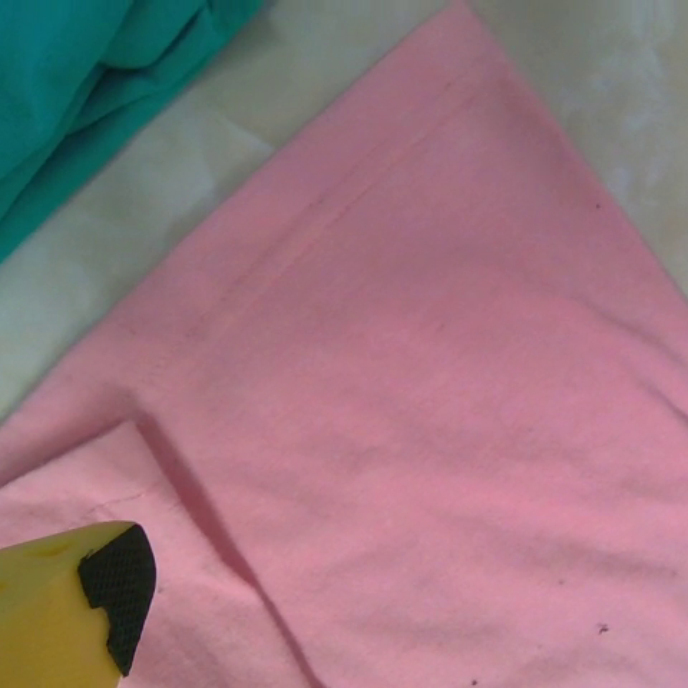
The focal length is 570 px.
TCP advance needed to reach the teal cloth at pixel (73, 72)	4 cm
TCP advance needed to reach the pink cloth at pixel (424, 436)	7 cm
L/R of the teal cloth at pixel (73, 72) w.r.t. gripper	left
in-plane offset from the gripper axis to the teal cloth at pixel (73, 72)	left: 7 cm and up: 7 cm
